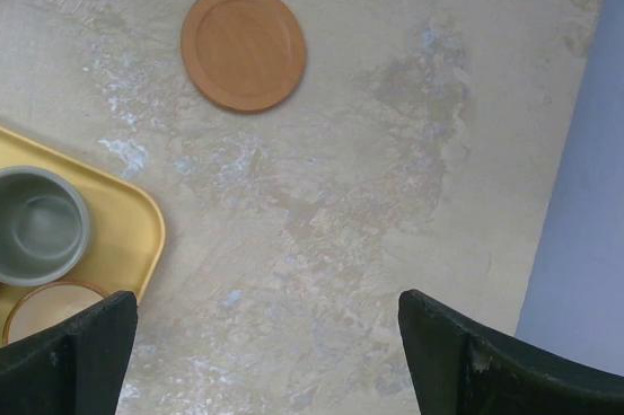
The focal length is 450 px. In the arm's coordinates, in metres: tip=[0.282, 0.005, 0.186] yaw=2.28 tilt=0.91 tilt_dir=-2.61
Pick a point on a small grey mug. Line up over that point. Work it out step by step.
Small grey mug: at (23, 226)
Going straight down, the gripper lands at: (215, 273)
Offset right in the picture ≈ -0.124 m
Offset up in the picture ≈ 0.032 m
Picture right, in the arm's axes = (cos(yaw), sin(yaw)) = (cos(2.28), sin(2.28)) = (-0.651, 0.759)
Picture up, in the arm's axes = (-sin(yaw), cos(yaw)) = (-0.759, -0.651)
Move = offset right × picture right + offset up × picture up = -0.124 × (-0.651, 0.759) + 0.032 × (-0.759, -0.651) = (0.056, -0.115) m
New position = tip + move = (0.282, 0.005) + (0.056, -0.115) = (0.338, -0.110) m
Length of the move = √(0.056² + (-0.115)²) = 0.128 m
Lined up before moving (within 0.02 m)? 0.128 ≥ 0.02, so no
